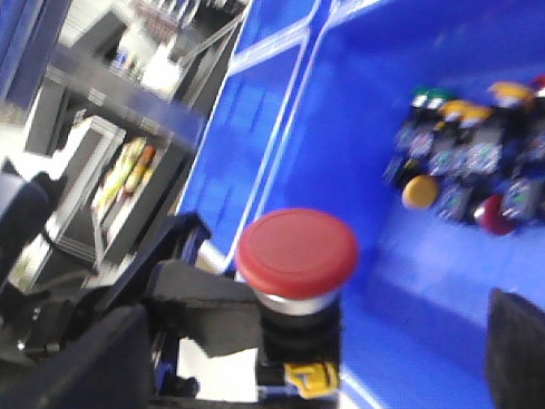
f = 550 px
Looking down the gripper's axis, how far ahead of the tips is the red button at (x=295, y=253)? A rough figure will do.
5 centimetres in the pointing direction.
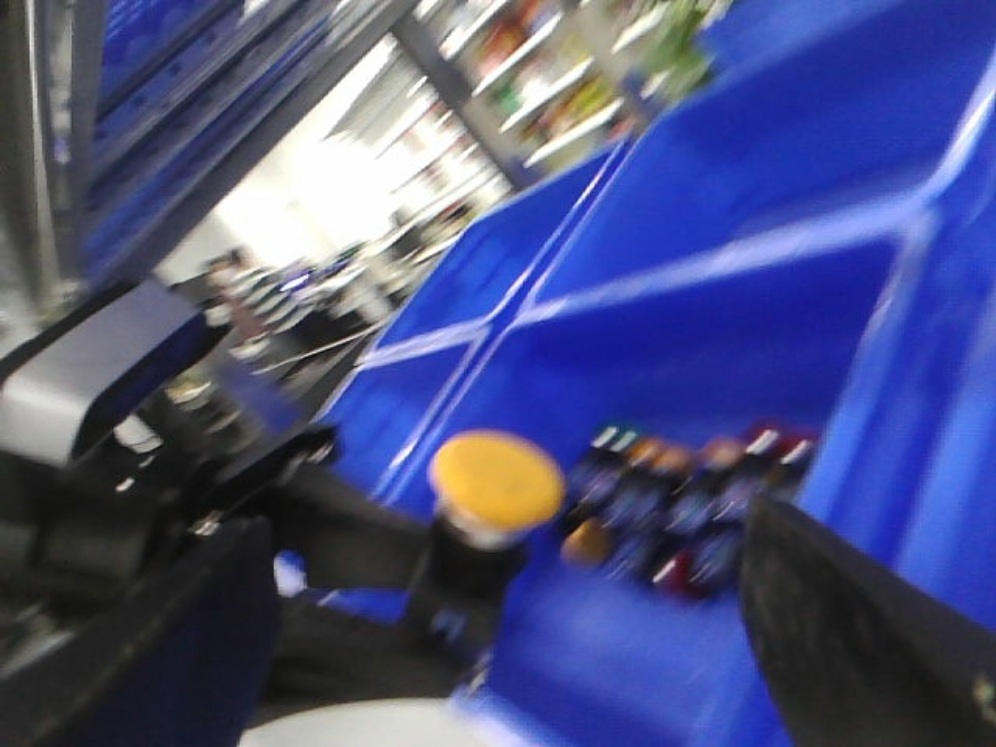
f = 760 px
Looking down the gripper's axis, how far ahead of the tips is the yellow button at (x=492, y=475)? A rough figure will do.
9 centimetres in the pointing direction.
